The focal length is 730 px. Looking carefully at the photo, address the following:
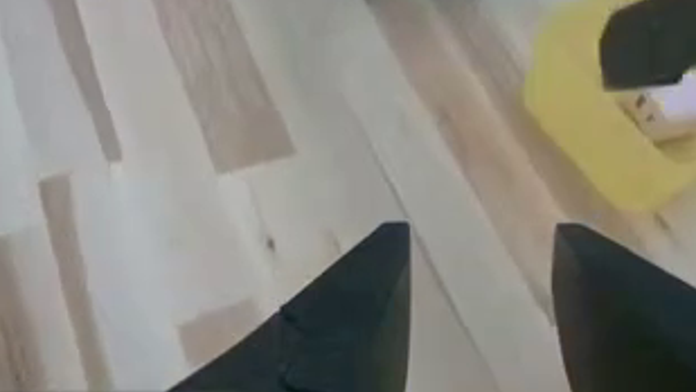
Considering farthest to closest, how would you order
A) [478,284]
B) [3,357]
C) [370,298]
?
1. [478,284]
2. [3,357]
3. [370,298]

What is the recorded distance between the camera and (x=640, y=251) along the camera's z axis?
41.5 centimetres

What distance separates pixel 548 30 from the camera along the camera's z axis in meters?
0.416

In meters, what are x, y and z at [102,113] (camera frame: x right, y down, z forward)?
(-0.135, -0.047, 0.417)

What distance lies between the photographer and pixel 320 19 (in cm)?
47.7

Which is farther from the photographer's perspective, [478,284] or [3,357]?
[478,284]

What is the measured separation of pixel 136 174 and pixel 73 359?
100 mm

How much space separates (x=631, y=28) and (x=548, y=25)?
25.2 cm

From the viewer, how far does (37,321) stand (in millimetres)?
355

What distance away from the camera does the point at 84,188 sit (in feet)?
1.290

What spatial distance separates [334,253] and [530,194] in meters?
0.122

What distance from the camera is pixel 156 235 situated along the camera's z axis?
0.385 meters

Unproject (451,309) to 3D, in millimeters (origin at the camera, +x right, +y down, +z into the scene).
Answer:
(54, 58, 382)

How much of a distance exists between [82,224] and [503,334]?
0.722 feet

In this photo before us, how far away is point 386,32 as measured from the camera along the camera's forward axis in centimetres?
47.7

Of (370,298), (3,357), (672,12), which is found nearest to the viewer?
(370,298)

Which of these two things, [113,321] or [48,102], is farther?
[48,102]

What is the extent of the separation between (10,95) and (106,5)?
0.084 m

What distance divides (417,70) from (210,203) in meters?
0.159

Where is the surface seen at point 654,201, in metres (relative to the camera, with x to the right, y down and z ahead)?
(0.181, 0.003, 0.419)

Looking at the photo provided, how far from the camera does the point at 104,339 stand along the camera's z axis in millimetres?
355

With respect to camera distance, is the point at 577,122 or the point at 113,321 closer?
the point at 113,321

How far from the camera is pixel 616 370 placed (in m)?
0.081
